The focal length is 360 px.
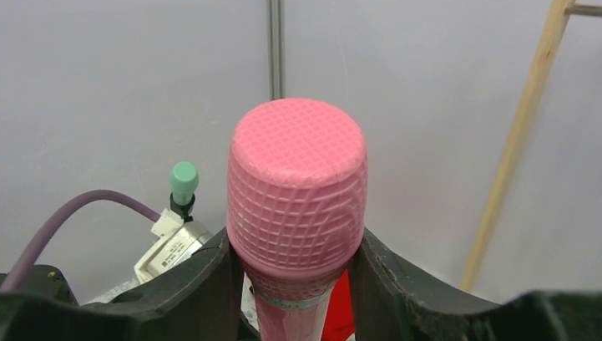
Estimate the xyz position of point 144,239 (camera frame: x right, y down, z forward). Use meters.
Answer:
(-0.365, 0.160, 0.828)

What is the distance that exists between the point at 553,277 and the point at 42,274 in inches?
29.40

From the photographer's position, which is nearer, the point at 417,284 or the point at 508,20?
the point at 417,284

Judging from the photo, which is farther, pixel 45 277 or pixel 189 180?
pixel 189 180

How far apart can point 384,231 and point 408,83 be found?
0.36m

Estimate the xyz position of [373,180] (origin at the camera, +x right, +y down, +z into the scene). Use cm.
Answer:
(16.9, 2.5, 84.7)

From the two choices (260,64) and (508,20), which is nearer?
(508,20)

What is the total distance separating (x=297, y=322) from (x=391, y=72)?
661 mm

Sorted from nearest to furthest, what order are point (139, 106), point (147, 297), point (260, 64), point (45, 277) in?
point (147, 297), point (45, 277), point (139, 106), point (260, 64)

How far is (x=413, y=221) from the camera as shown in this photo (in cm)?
80.7

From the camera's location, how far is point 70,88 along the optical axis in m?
0.62

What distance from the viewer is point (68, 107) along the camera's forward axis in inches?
24.77

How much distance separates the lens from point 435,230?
2.541 feet

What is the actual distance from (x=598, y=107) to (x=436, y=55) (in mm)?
254

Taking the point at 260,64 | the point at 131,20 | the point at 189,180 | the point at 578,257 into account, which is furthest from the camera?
the point at 260,64

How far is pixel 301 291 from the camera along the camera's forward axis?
4.62 inches

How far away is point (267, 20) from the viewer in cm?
86.7

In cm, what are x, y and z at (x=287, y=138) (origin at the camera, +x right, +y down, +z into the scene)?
(-0.4, -0.8, 9.7)

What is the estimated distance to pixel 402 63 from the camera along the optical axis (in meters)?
0.70

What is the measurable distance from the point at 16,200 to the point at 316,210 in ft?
2.38

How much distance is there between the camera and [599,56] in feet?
1.63

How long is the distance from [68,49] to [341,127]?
26.20 inches

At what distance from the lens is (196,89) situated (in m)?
0.80
